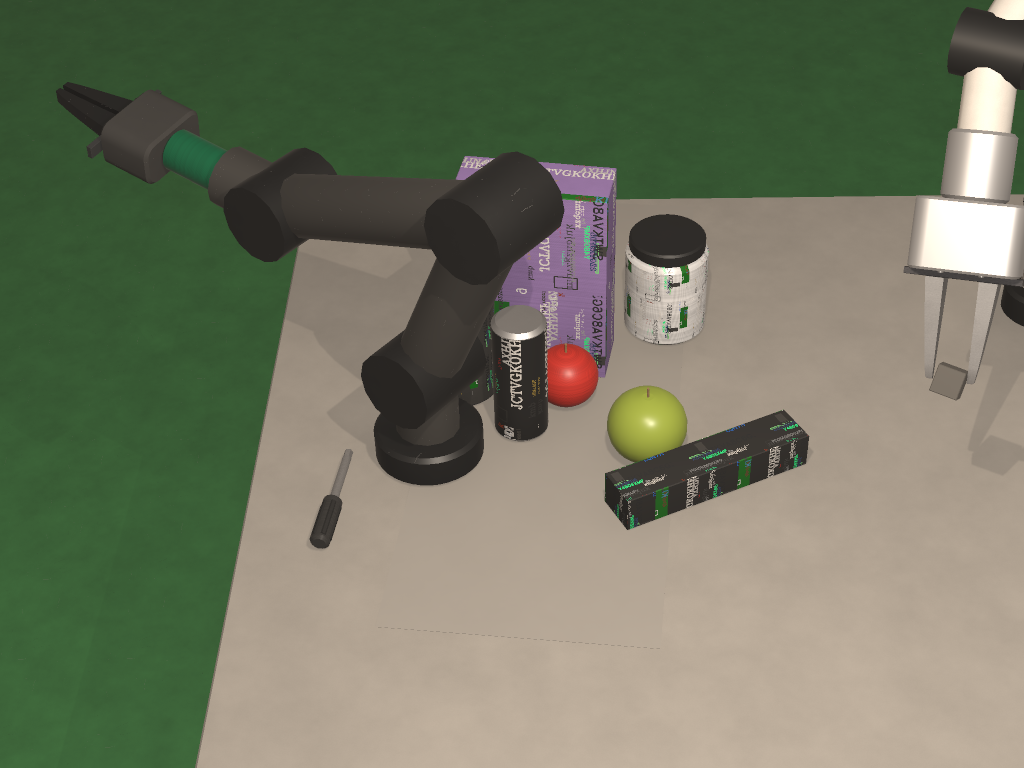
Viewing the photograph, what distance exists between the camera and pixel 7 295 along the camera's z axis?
3.174m

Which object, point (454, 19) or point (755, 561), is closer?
point (755, 561)

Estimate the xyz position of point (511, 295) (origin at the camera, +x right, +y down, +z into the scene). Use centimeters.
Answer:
(-0.1, -8.8, 168.6)

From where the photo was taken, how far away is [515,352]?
1.583 metres

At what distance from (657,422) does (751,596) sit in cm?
19.2

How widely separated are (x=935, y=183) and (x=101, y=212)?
1.674 metres

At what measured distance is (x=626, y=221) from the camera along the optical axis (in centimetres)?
194.9

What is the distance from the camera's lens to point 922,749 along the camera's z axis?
136.0 centimetres

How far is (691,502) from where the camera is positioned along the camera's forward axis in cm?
157.8

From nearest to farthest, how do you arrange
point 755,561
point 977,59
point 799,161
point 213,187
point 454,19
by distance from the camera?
1. point 977,59
2. point 755,561
3. point 213,187
4. point 799,161
5. point 454,19

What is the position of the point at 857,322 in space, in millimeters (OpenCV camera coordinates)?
(367, -65, 1793)

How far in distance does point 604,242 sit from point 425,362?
0.225 meters

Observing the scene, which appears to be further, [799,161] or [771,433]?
[799,161]

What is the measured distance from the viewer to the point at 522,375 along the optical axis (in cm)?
160.0

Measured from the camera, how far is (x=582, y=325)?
5.554 ft

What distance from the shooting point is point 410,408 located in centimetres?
155.5

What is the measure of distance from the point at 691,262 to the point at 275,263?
1.656 m
